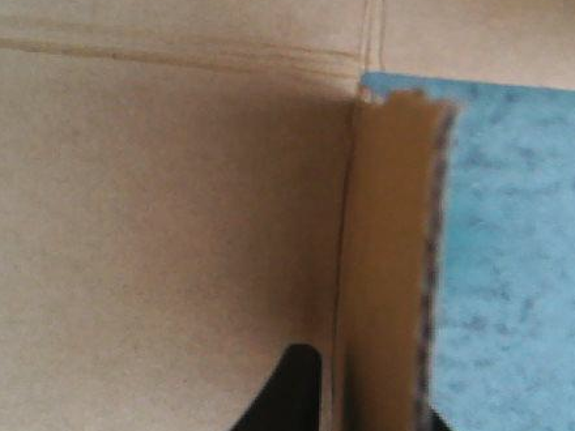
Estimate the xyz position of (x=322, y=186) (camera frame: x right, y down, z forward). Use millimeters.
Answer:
(7, -6, 138)

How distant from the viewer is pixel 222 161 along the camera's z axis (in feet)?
0.445

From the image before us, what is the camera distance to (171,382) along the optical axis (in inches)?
5.75

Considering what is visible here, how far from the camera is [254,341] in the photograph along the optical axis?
14.5 centimetres

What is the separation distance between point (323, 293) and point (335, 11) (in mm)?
60

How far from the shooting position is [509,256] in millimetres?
139

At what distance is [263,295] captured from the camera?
0.469 ft

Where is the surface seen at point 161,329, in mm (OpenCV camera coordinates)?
(-27, 25, 143)

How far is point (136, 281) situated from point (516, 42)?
9.5 cm

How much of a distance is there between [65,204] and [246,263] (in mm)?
39

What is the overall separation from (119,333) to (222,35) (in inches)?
2.63

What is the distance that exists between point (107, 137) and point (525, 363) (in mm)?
104

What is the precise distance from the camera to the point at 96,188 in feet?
0.444

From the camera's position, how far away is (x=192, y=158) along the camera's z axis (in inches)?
5.32

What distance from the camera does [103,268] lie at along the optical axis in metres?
0.139

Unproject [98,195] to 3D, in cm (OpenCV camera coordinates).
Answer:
(-3.8, -0.4, 13.6)

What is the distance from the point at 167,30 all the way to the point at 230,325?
63mm

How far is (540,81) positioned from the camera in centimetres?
13.5
